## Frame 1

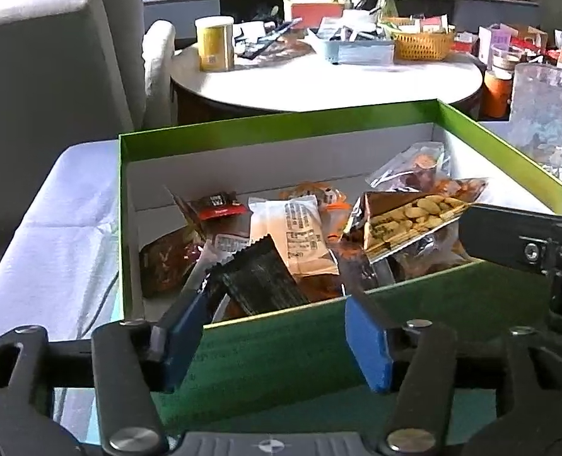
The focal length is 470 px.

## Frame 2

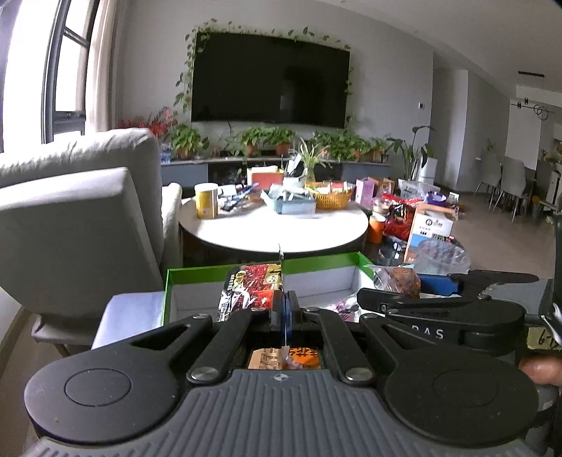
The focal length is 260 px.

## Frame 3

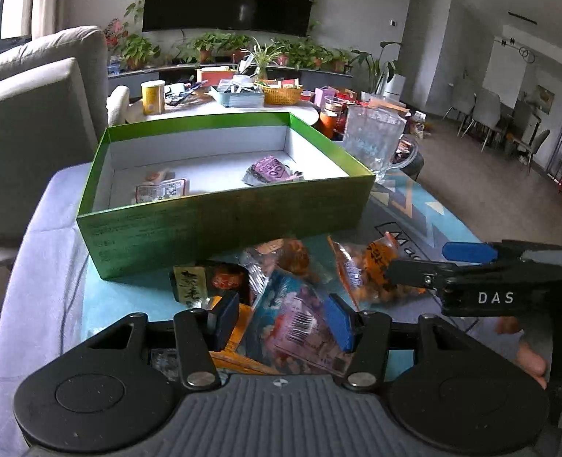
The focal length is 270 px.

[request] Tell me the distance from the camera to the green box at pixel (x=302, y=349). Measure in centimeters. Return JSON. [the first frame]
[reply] {"result_cm": 20.0}
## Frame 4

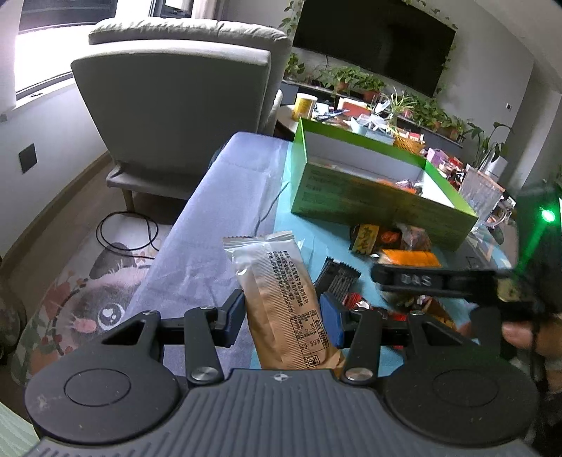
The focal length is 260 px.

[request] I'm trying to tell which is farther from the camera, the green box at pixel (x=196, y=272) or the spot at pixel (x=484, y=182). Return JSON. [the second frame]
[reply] {"result": "spot at pixel (x=484, y=182)"}
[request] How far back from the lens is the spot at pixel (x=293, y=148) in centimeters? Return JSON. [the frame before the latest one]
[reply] {"result_cm": 39.8}
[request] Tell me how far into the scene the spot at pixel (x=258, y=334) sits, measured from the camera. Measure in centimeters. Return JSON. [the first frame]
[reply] {"result_cm": 18.7}
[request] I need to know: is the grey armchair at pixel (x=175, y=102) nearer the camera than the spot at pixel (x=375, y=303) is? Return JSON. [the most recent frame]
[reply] {"result": false}
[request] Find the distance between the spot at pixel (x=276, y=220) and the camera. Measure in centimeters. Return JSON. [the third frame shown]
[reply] {"result_cm": 24.0}
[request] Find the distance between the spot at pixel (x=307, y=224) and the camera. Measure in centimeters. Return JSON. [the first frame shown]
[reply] {"result_cm": 29.6}
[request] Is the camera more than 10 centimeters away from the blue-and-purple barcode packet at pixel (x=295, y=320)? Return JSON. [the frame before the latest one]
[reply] {"result": true}
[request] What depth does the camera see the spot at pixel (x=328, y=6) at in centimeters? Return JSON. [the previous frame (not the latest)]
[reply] {"result_cm": 208.5}
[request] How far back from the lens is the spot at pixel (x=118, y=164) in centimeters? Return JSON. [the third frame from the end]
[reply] {"result_cm": 42.5}
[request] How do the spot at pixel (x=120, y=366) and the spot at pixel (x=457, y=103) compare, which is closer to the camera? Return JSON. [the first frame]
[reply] {"result": "spot at pixel (x=120, y=366)"}
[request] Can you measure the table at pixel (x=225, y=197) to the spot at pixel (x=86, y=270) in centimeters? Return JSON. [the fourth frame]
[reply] {"result_cm": 72.1}
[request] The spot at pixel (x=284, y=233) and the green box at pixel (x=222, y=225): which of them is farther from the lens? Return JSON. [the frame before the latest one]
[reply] {"result": "spot at pixel (x=284, y=233)"}
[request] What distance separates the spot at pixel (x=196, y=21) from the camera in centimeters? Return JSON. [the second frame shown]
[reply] {"result_cm": 170.3}
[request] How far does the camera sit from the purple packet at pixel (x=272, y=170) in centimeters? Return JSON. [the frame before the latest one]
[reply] {"result_cm": 30.2}
